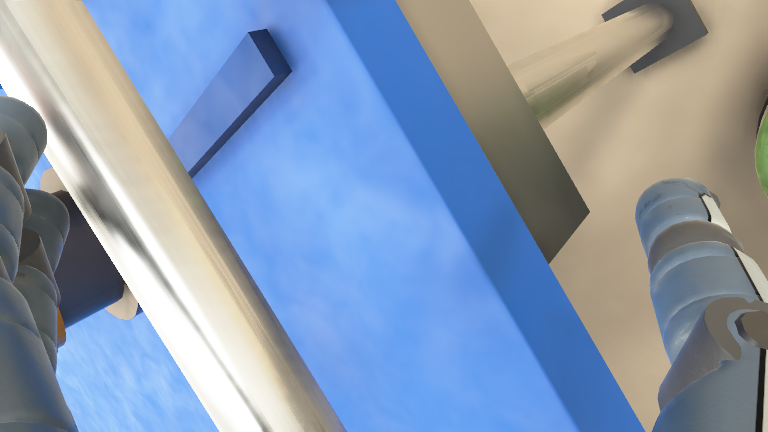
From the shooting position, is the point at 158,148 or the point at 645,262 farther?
the point at 645,262

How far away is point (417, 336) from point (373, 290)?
3.4cm

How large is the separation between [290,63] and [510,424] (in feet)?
0.692

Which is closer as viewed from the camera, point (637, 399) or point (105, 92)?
point (105, 92)

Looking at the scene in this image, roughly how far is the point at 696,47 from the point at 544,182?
0.735m

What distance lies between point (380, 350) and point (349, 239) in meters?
0.072

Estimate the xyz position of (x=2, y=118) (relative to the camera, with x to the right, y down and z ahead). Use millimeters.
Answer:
(-75, -19, 101)

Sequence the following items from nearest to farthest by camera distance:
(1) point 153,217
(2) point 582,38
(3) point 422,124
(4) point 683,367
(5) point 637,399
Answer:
(4) point 683,367
(1) point 153,217
(3) point 422,124
(2) point 582,38
(5) point 637,399

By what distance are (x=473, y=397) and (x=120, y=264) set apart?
0.197 m

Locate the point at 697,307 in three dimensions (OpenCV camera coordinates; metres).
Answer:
(0.054, 0.016, 0.088)

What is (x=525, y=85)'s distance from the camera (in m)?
0.421

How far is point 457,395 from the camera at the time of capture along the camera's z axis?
0.896 ft

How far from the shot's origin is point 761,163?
0.653 m

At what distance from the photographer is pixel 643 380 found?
46.10 inches

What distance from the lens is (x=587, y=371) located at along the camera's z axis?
0.254 m

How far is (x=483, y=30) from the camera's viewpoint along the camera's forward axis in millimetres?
336

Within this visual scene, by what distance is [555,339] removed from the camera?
0.245 m

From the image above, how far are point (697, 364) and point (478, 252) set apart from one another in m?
0.151

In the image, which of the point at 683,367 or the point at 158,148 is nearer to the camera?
the point at 683,367

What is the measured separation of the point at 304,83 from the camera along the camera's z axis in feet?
0.816

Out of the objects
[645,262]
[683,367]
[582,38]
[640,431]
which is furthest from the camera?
[645,262]

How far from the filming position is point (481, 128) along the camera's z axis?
295 mm

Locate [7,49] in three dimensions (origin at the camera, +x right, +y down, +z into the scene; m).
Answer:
(-0.087, -0.038, 0.117)
